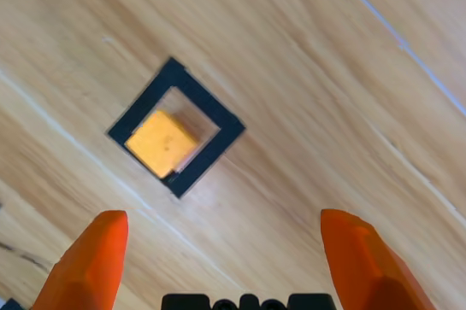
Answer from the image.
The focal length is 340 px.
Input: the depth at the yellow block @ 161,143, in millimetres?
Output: 265 millimetres.
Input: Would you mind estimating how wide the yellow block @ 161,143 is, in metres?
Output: 0.043 metres.
